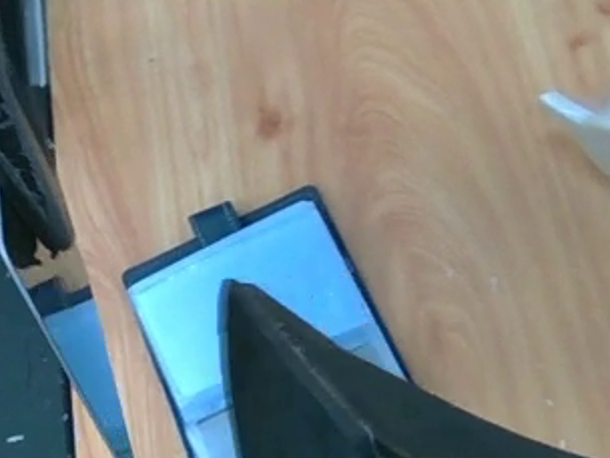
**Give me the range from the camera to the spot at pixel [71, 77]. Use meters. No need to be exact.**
0.46 meters.

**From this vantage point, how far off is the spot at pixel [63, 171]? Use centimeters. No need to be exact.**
45 centimeters.

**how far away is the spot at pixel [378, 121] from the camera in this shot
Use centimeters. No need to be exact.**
43 centimeters.

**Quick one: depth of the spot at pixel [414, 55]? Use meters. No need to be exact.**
0.44 meters.

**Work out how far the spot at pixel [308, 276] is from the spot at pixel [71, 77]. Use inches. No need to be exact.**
7 inches.

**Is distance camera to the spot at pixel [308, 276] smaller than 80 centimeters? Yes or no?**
Yes.

